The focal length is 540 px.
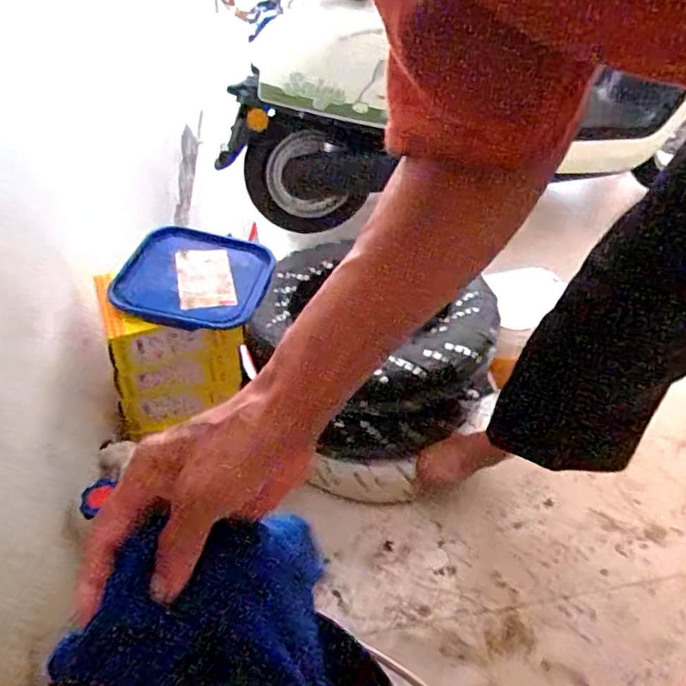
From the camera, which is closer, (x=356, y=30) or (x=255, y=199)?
(x=356, y=30)

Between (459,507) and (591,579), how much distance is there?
0.717 ft

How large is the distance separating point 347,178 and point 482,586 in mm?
1173

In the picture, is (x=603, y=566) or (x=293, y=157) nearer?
(x=603, y=566)

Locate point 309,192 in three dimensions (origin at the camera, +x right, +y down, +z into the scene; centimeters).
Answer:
(-10.1, -44.9, 157.8)

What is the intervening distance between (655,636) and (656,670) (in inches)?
2.17

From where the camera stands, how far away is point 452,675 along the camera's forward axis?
761 mm

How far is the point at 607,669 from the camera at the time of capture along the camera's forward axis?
77.3 centimetres

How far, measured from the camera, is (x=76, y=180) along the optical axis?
1148 millimetres

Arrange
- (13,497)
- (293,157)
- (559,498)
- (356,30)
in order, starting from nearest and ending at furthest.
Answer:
1. (13,497)
2. (559,498)
3. (356,30)
4. (293,157)

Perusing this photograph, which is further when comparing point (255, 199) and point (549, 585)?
point (255, 199)

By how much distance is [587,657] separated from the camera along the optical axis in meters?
0.789

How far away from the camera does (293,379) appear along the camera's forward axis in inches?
11.15

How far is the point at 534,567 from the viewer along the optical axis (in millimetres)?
882

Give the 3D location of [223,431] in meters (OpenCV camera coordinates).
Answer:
(-0.058, 0.042, 0.261)

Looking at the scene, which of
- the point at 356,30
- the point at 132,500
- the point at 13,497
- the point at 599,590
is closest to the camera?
the point at 132,500

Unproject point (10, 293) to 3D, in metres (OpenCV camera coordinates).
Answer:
(-0.408, -0.062, 0.642)

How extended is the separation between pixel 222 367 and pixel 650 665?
0.725 m

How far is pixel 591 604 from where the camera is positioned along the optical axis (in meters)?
0.834

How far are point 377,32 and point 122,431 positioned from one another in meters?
1.057

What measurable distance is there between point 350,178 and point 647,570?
1.218 metres

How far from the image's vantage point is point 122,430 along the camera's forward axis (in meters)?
0.820

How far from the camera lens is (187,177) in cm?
213.2
